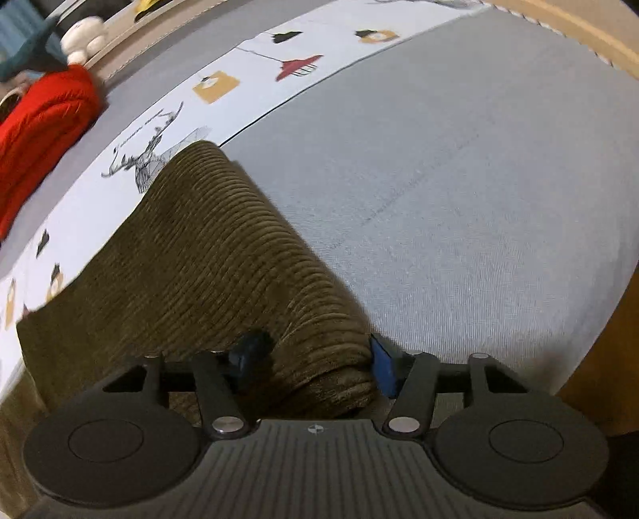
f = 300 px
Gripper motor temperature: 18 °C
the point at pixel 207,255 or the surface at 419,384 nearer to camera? the surface at 419,384
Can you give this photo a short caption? A robot gripper holds folded ribbed brown fabric over a grey surface with a printed white strip.
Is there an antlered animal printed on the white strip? Yes, a deer.
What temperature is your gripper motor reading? 18 °C
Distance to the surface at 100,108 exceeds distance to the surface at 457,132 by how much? 40.3 centimeters behind.
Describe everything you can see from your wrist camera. A folded piece of dark olive-brown ribbed fabric sits at your gripper's jaws, lying over a light grey cloth-like surface. A white strip printed with a deer and small ornament-like drawings curves across the surface. At the upper left there is a puffy red item, along with something dark teal and something white and rounded.
